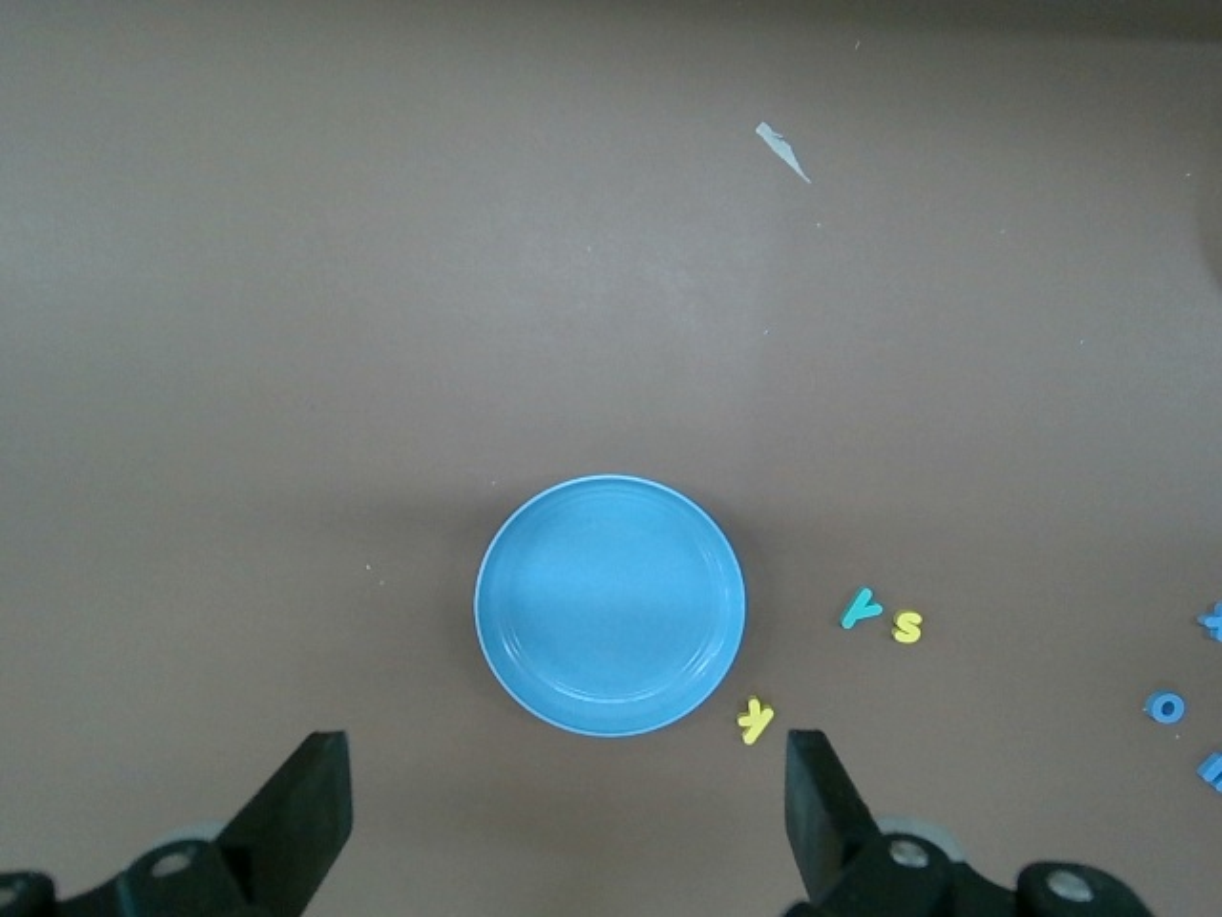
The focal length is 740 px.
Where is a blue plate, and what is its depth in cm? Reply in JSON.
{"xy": [608, 591], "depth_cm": 55.8}
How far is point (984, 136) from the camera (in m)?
0.524
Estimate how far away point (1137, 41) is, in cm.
51.7
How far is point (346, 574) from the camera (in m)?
0.562
